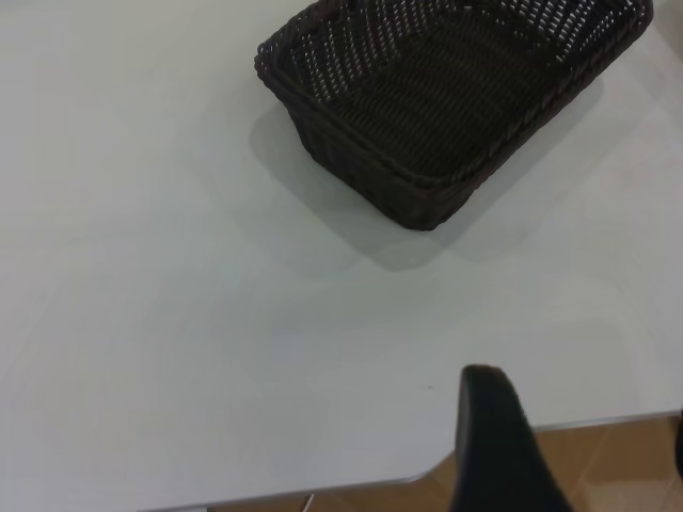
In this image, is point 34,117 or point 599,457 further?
point 599,457

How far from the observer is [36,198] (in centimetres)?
53.6

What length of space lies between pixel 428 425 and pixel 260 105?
319 millimetres

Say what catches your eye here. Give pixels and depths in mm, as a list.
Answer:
- black basket (448, 96): 592 mm
- table (161, 321): 493 mm

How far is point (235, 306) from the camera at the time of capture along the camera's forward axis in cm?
50.1

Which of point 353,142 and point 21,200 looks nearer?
point 353,142

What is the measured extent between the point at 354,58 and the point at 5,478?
417 mm

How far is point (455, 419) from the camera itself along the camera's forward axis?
467 mm

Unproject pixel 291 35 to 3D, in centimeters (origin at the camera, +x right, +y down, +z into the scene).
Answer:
(-4.4, -17.5, 50.3)

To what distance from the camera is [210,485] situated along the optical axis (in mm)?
441

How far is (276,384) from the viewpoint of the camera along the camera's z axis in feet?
1.555

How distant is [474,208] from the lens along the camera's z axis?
55.1cm

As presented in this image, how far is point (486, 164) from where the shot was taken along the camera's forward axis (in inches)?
17.51

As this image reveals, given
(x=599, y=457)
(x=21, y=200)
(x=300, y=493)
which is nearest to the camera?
(x=300, y=493)

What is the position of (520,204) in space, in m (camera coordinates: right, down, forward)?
(0.145, -0.050, 0.554)

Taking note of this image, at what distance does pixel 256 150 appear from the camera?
0.569 meters

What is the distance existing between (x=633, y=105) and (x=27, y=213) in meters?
0.538

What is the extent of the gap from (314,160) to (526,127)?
0.610 ft
